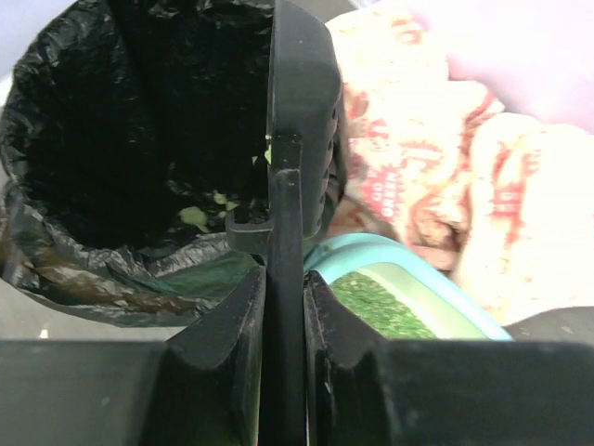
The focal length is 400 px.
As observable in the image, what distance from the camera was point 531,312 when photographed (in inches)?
17.20

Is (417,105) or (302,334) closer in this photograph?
(302,334)

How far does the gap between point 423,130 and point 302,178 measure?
1.142 ft

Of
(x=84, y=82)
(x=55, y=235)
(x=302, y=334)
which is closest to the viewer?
(x=302, y=334)

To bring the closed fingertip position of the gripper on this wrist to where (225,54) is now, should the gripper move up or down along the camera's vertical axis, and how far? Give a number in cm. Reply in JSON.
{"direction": "up", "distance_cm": 16.0}

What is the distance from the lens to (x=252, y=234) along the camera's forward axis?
0.158 meters

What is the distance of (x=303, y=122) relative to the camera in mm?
159

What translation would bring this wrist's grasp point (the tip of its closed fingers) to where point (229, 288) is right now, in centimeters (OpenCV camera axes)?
(-4.2, 2.6, 13.2)

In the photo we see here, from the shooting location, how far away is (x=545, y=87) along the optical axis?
44.9 centimetres

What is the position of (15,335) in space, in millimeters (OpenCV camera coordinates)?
(-345, 138, 480)

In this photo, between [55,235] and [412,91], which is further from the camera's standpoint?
[412,91]

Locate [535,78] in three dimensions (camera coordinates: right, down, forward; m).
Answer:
(0.267, -0.161, 0.450)

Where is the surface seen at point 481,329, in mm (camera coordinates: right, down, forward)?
(148, 86, 323)

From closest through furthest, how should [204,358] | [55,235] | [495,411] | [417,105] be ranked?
[495,411] → [204,358] → [55,235] → [417,105]

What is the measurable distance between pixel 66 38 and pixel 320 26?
21.8 cm

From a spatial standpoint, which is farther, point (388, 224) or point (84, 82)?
point (388, 224)

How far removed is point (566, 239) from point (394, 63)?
1.027 feet

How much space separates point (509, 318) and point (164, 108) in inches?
16.42

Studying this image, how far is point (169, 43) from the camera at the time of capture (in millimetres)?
328

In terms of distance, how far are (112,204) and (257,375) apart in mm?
296

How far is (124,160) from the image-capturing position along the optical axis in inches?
14.96

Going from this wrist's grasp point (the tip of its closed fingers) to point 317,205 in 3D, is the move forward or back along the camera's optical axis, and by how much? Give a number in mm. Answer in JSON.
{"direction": "forward", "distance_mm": 27}

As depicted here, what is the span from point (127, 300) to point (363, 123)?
1.044 ft

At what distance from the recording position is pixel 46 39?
283 mm

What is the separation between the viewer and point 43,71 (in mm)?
283

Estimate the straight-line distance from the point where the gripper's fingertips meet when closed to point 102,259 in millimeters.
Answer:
143

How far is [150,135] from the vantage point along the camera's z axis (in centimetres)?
39.2
